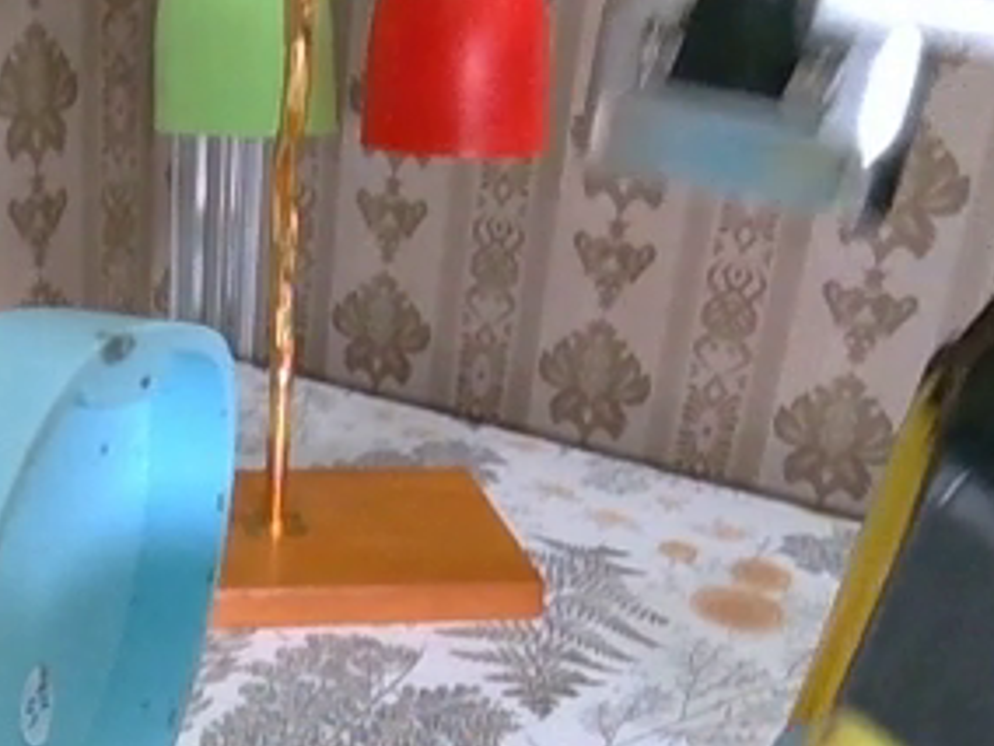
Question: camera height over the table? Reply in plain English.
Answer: It's 0.273 metres up.

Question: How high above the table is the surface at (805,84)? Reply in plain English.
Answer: It's 0.256 metres up.

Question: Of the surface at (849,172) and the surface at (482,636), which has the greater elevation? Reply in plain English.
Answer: It's the surface at (849,172).

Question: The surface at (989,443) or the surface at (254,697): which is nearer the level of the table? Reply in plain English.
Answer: It's the surface at (254,697).

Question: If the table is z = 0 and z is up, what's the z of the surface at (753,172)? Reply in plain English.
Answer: Its height is 0.246 metres.

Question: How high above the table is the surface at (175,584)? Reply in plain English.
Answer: It's 0.225 metres up.

